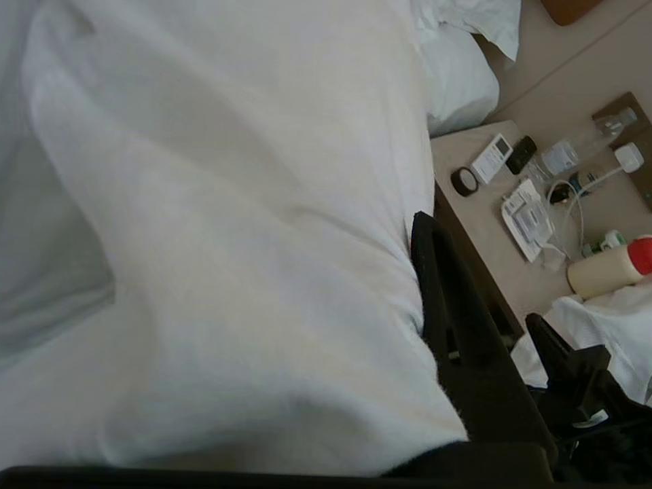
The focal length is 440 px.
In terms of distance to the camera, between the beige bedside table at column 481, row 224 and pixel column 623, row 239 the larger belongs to pixel column 623, row 239.
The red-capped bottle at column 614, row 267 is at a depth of 76.5 cm.
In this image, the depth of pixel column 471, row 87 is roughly 81.8 cm.
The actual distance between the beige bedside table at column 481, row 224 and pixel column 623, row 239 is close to 39.7 cm.
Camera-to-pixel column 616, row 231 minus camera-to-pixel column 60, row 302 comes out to 41.2 cm.
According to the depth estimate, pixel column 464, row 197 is 75.7 cm from the camera.
